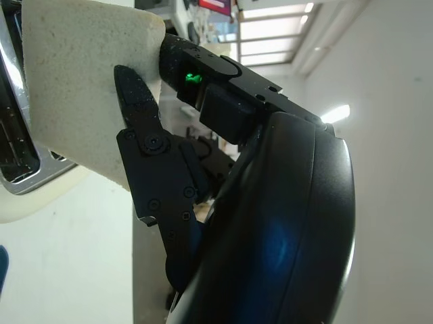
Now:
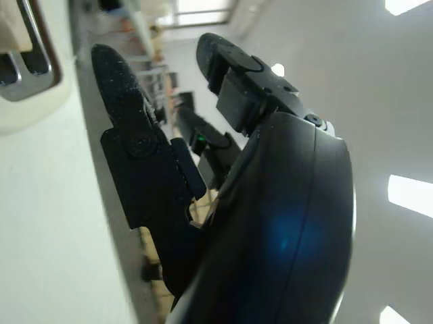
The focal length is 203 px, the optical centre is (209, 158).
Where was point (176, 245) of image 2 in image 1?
on the gripper
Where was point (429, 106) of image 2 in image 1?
out of view
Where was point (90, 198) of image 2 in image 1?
[119, 234]
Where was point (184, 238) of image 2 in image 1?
on the gripper
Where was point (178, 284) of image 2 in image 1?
on the gripper
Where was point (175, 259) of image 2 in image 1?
on the gripper
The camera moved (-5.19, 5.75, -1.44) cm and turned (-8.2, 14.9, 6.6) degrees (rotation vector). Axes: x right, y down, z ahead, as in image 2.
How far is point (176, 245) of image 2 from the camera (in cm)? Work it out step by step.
Same point in image 1: it moves with the camera, so can't triangulate
Estimated depth ≈ 6.9 cm
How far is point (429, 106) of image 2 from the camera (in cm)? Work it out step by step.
Same point in image 1: out of view, so can't triangulate
Estimated depth ≈ 148.2 cm
